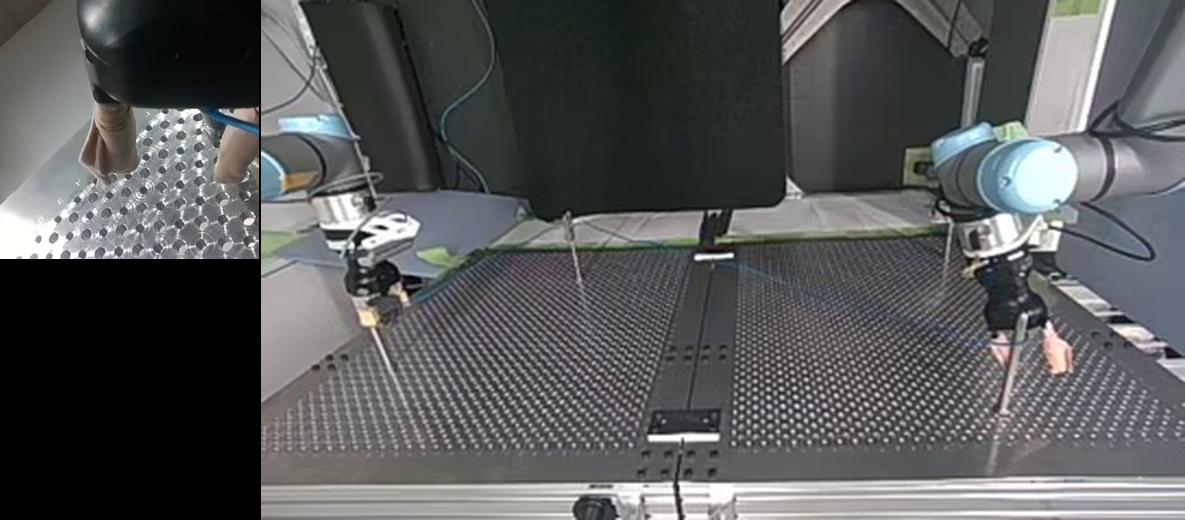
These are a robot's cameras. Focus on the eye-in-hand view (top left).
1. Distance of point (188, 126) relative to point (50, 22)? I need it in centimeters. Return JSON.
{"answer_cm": 207.8}
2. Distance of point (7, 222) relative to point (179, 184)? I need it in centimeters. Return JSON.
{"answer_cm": 15.0}
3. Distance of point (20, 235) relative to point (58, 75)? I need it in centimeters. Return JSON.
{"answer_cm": 152.8}
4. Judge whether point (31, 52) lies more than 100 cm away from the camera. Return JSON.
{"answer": true}
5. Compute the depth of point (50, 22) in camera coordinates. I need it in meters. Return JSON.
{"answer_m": 2.142}
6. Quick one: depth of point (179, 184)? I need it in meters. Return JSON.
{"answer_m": 0.223}
